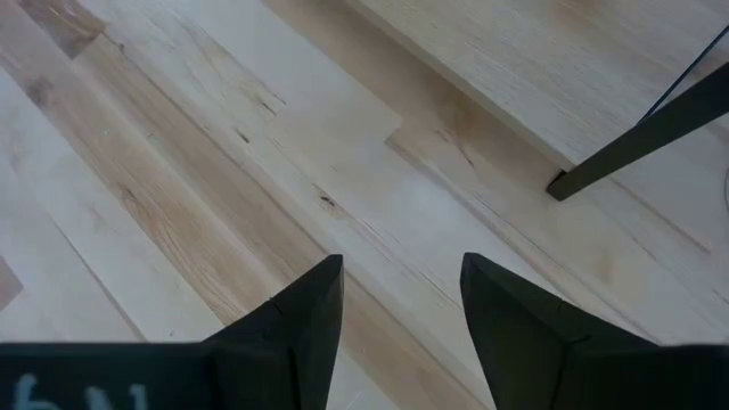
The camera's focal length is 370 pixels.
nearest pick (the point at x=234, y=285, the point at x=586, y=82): The point at x=586, y=82
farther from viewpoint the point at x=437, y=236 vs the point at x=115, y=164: The point at x=115, y=164
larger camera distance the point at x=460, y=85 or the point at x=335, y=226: The point at x=335, y=226
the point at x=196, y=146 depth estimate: 25.8 centimeters
